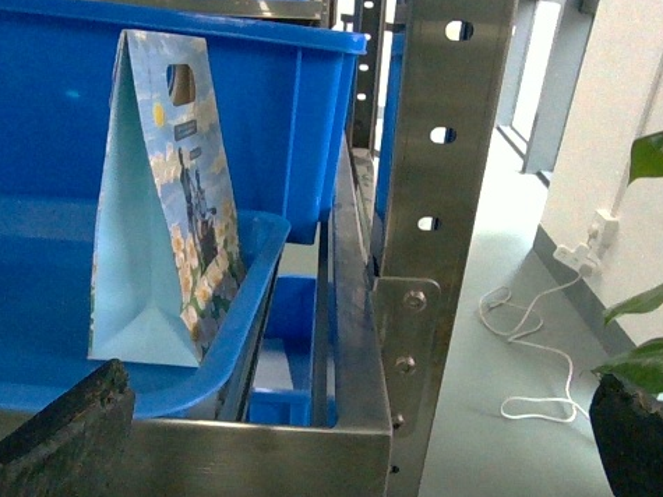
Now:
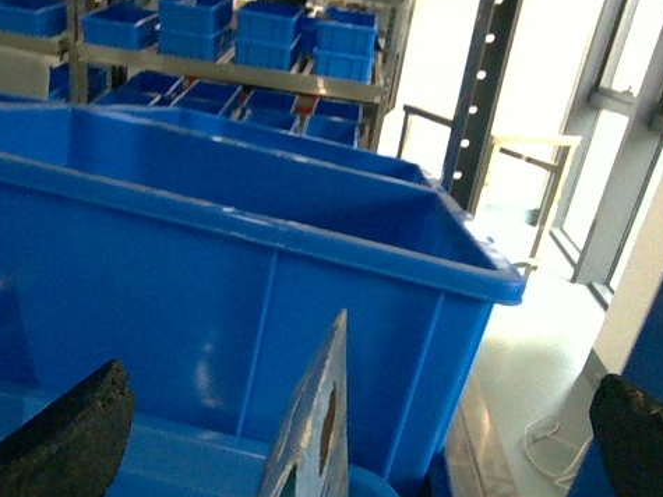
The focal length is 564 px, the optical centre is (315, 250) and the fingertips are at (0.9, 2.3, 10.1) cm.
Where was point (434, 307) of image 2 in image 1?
[296, 64]
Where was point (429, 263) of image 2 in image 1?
[286, 27]
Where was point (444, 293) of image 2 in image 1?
[300, 50]
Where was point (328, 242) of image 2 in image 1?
[204, 22]
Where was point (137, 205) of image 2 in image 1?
[43, 8]
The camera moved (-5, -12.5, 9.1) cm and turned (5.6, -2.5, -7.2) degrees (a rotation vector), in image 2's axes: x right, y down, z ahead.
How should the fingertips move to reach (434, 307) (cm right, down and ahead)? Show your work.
Same point in image 1: (296, 64)
Lens distortion: small
With the camera's turn undone = (296, 64) rotated by (-5.6, 2.5, 7.2) degrees = (340, 124)
Shift in y = 124 - 307 = -183 px
Pixels from centre = 124 - 250 = -126 px
Depth = (focal length · move down - pixels from centre · move ahead) / shift = (564 · (-12.5) - (-126) · 9.1) / (-183) = (-7050 - (-1146.6)) / (-183) = -5903.4 / (-183) = 32.3 cm
Right of the camera = (x - centre x) · depth / focal length = (434 - 315) · 32.3 / 564 = 6.8 cm
Down from the camera = (y - centre y) · depth / focal length = (307 - 250) · 32.3 / 564 = 3.3 cm
Offset = (right, down, depth) - fingertips = (6.8, 3.3, 32.3) - (0.9, 2.3, 10.1) = (5.9, 1.0, 22.2) cm
Would closing now pinch that exact spot? no
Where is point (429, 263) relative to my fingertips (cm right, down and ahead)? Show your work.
Same point in image 1: (286, 27)
Lens distortion: small
With the camera's turn undone = (286, 27) rotated by (-5.6, 2.5, 7.2) degrees = (335, 88)
Shift in y = 88 - 263 = -175 px
Pixels from centre = 88 - 250 = -162 px
Depth = (focal length · move down - pixels from centre · move ahead) / shift = (564 · (-12.5) - (-162) · 9.1) / (-175) = (-7050 - (-1474.2)) / (-175) = -5575.8 / (-175) = 31.9 cm
Right of the camera = (x - centre x) · depth / focal length = (429 - 315) · 31.9 / 564 = 6.4 cm
Down from the camera = (y - centre y) · depth / focal length = (263 - 250) · 31.9 / 564 = 0.7 cm
Offset = (right, down, depth) - fingertips = (6.4, 0.7, 31.9) - (0.9, 2.3, 10.1) = (5.5, -1.6, 21.8) cm
Would closing now pinch that exact spot? no
